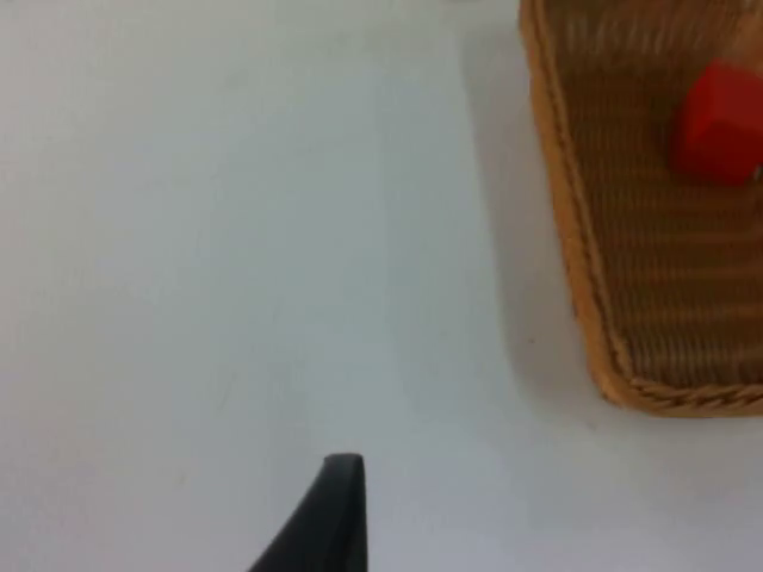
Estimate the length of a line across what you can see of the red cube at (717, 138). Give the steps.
True size ≈ 7.9 cm
Endpoints: (717, 61), (717, 181)
Size in pixels = 181 - 61 = 120 px
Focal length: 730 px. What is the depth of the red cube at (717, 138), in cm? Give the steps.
Distance from the camera = focal length * true size / size in pixels = 730 * 7.9 / 120 = 48.1 cm
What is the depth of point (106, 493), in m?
0.387
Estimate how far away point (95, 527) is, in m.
0.379
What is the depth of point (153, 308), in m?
0.441
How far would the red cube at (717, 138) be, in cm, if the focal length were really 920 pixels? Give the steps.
Distance from the camera = focal length * true size / size in pixels = 920 * 7.9 / 120 = 60.6 cm
